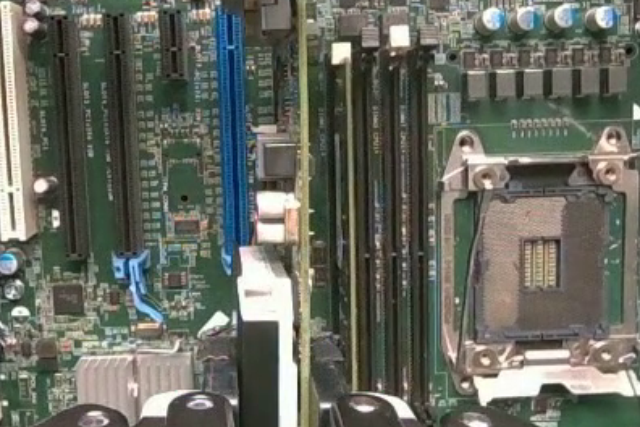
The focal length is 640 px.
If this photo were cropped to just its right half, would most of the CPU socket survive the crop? yes
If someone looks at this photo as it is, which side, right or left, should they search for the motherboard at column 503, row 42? right
